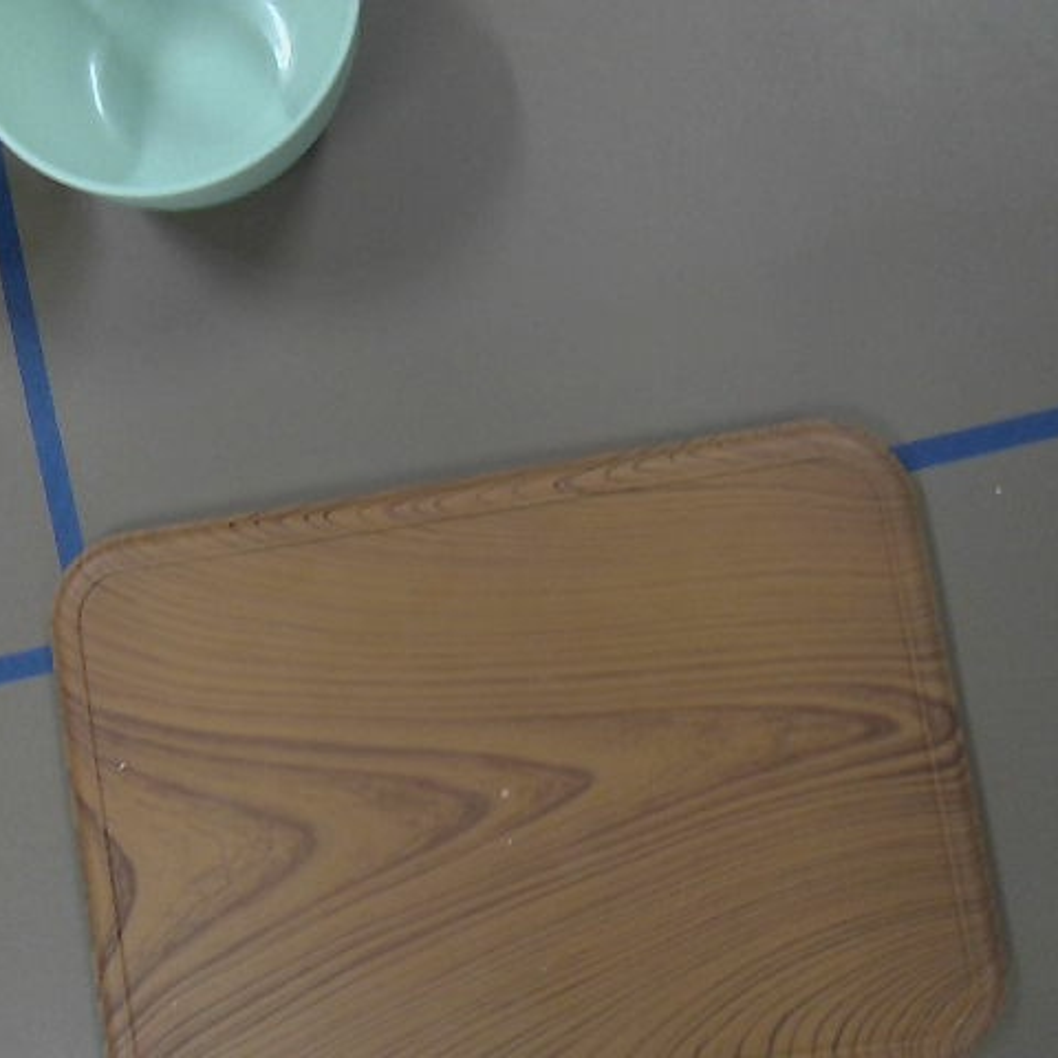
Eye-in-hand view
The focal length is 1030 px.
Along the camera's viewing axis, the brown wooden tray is 34.5 cm out.
